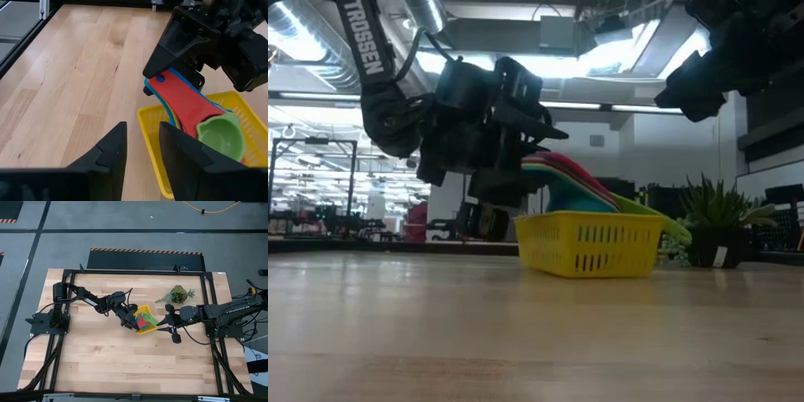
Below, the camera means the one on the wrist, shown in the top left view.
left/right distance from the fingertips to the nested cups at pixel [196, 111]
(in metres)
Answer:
Right by 0.056 metres
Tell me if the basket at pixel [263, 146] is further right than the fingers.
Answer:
Yes
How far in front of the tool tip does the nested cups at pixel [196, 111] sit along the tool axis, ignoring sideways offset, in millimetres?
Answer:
Approximately 69 millimetres
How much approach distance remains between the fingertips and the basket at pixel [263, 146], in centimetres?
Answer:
Approximately 10.2 centimetres
